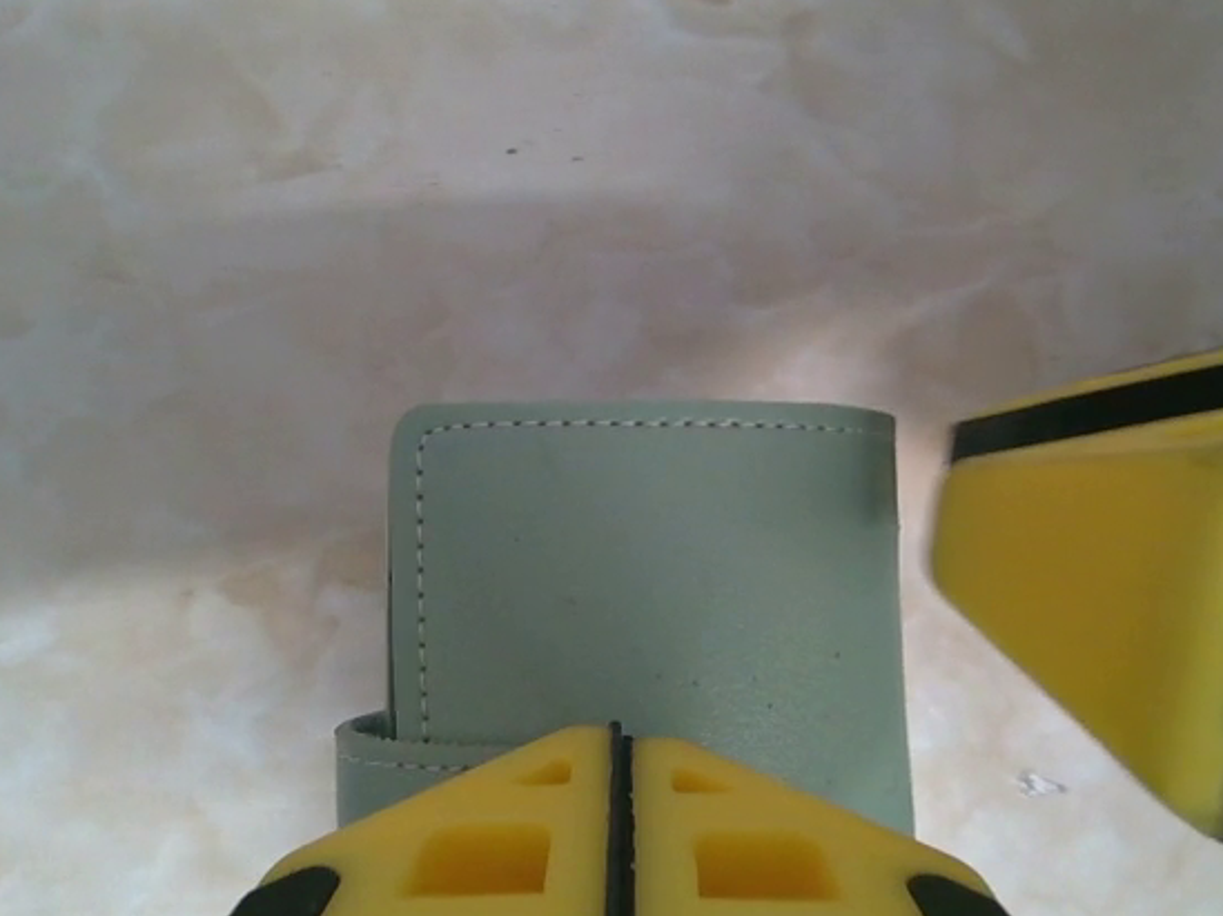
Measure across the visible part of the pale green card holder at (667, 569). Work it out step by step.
Physical size ~ 7.1 cm
Edges: (391, 608), (896, 618)
Apparent size = sqrt((896 - 391)**2 + (618 - 608)**2) = 505 px
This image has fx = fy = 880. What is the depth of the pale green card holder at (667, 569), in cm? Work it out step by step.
Distance = focal length * physical size / apparent size = 880 * 7.1 / 505 = 12.4 cm
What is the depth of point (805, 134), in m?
0.178
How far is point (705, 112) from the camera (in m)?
0.173
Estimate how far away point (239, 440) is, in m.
0.155
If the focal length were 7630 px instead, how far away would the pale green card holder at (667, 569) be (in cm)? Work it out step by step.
Distance = focal length * physical size / apparent size = 7630 * 7.1 / 505 = 107.3 cm
